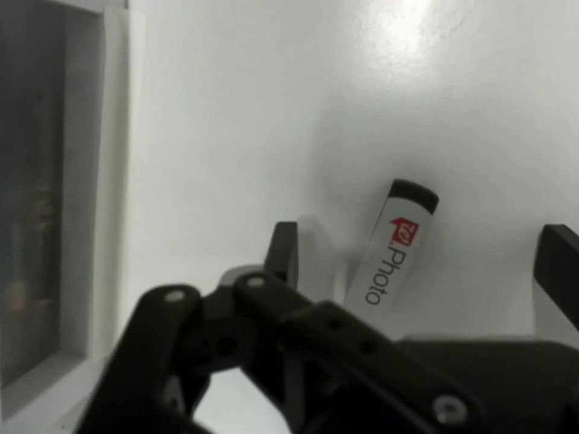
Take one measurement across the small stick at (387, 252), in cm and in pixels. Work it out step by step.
Real span ≈ 1.8 cm
Endpoints: (368, 244), (413, 263)
Span in the image = √((413 − 368)² + (263 − 244)²) = 49 px
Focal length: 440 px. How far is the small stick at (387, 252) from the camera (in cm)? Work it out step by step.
Depth = focal length × real span / span in the image = 440 × 1.8 / 49 = 16.2 cm
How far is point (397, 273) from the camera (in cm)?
17.0
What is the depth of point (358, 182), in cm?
17.6
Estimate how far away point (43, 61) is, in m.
0.173
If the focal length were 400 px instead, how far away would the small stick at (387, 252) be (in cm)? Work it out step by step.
Depth = focal length × real span / span in the image = 400 × 1.8 / 49 = 14.7 cm
